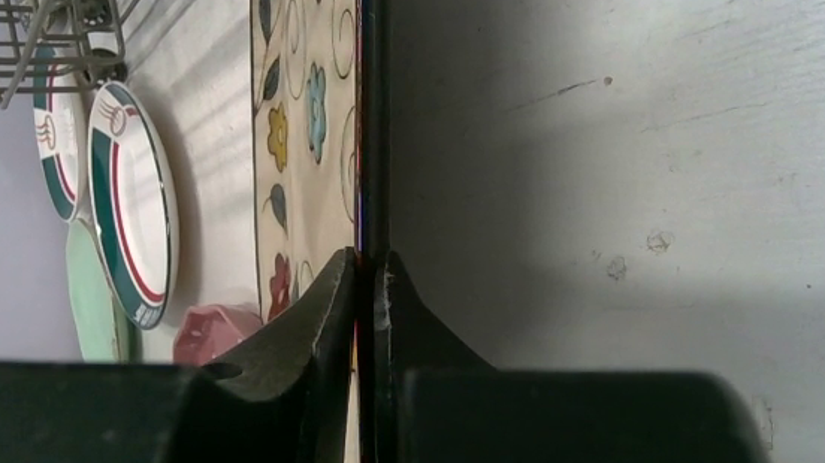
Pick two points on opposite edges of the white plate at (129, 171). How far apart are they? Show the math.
Actual size ≈ 19.4 cm
Edge pixels: (113, 82), (154, 326)
Size in the image = √((154 - 113)² + (326 - 82)²) = 247 px
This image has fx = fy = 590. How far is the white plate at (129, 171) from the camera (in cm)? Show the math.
Depth = focal length · actual size / size in the image = 590 · 19.4 / 247 = 46.3 cm
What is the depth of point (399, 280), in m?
0.120
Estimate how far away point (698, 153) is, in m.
0.151
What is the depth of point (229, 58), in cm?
34.7
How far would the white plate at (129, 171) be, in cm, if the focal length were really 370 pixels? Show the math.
Depth = focal length · actual size / size in the image = 370 · 19.4 / 247 = 29.1 cm
